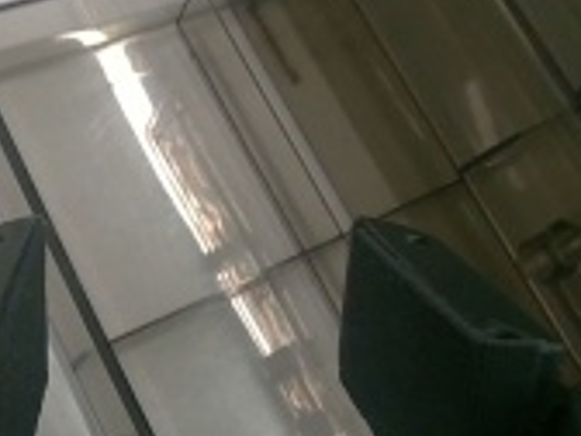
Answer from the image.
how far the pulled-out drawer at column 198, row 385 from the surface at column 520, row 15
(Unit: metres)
0.100 metres
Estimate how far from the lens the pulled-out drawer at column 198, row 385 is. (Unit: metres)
0.170 metres
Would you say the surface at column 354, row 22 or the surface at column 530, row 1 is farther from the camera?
the surface at column 354, row 22
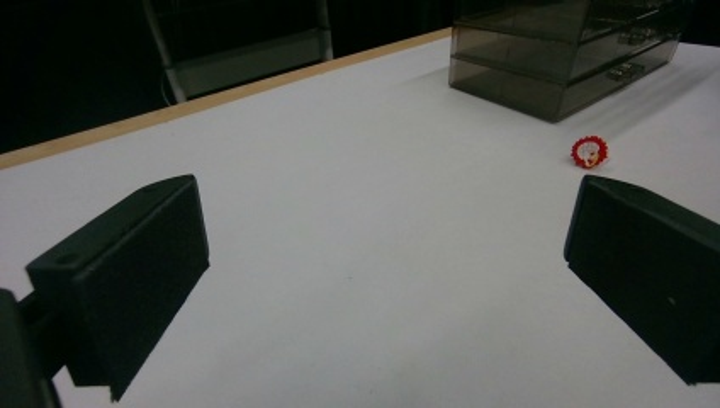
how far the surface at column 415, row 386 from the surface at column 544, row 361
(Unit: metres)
0.060 metres
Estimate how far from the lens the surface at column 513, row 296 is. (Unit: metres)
0.196 metres
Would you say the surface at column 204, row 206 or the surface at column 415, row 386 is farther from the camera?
the surface at column 204, row 206
